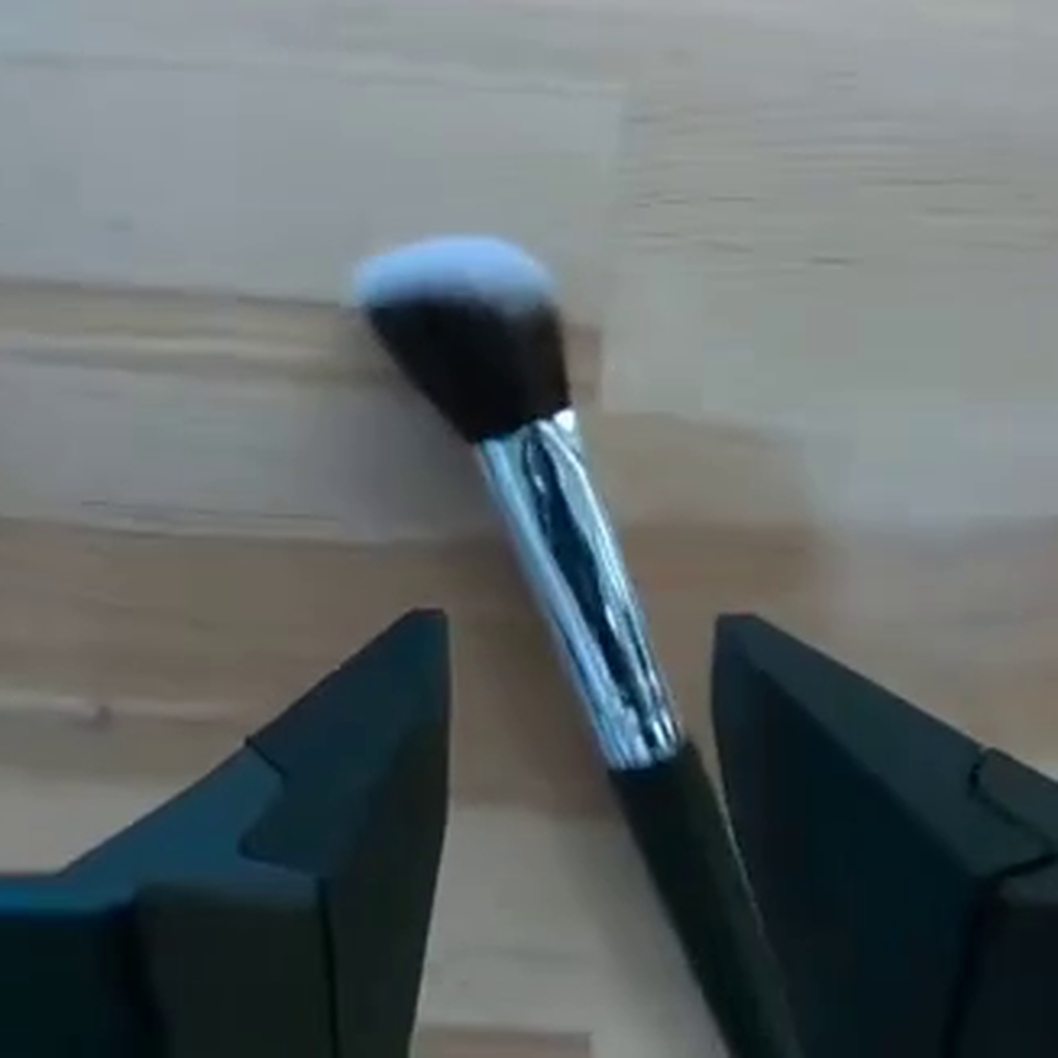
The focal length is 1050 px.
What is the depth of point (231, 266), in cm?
13.6
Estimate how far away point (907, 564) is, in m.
0.14
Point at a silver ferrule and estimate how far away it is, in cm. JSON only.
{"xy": [535, 464], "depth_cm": 13.1}
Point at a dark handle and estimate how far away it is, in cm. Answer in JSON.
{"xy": [664, 794], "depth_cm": 13.7}
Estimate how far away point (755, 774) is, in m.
0.09
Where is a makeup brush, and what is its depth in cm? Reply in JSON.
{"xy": [454, 296], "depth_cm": 12.8}
